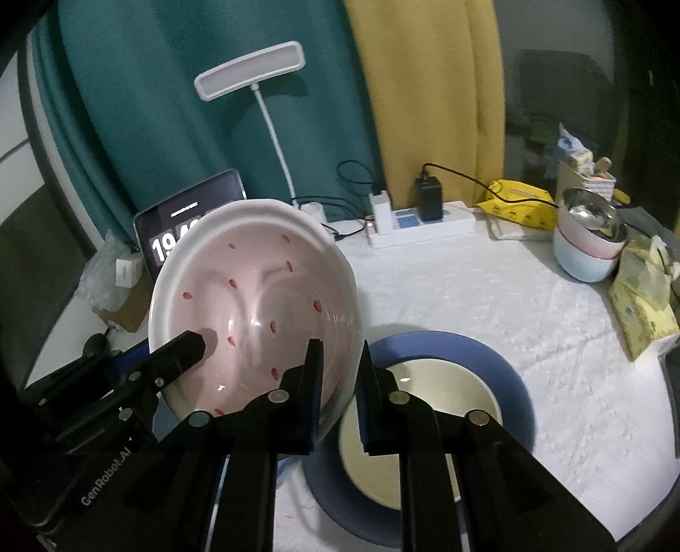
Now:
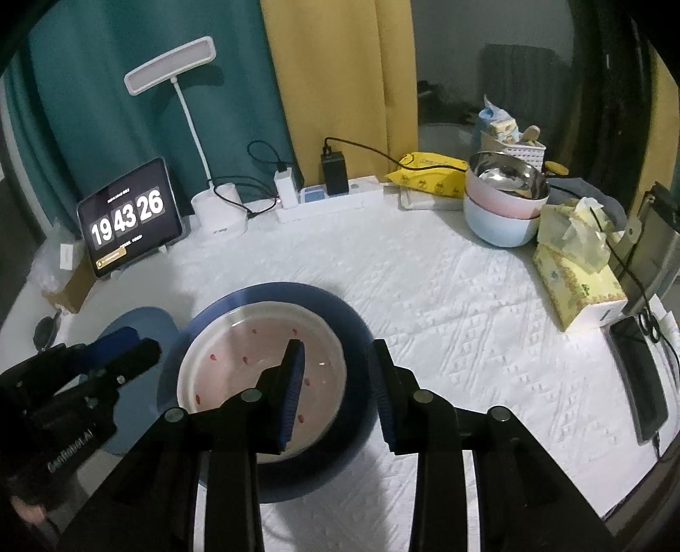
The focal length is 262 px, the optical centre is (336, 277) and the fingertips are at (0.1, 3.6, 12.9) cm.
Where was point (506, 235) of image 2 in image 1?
[590, 271]
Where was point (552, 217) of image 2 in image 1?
[631, 259]
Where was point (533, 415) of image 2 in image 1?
[609, 436]
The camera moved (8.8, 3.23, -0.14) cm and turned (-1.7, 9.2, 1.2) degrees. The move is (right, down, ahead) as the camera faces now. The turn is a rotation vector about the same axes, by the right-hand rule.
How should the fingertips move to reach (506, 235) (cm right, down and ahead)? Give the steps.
Match in image 1: (590, 271)
Lens distortion: too large to triangulate
Depth by eye ≈ 26.9 cm
Right of the camera ≈ 21.0 cm
Down from the camera ≈ -5.2 cm
Offset = (right, down, depth) - fingertips = (21.0, -5.2, 26.9) - (0.1, 3.6, 12.9) = (20.9, -8.8, 14.0) cm
Between the fingers? no
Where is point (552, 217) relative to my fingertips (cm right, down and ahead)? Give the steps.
Match in image 1: (631, 259)
Lens distortion: too large to triangulate
Depth by eye ≈ 20.7 cm
Right of the camera ≈ 23.6 cm
Down from the camera ≈ -6.6 cm
Offset = (right, down, depth) - fingertips = (23.6, -6.6, 20.7) - (0.1, 3.6, 12.9) = (23.5, -10.2, 7.8) cm
Between the fingers? no
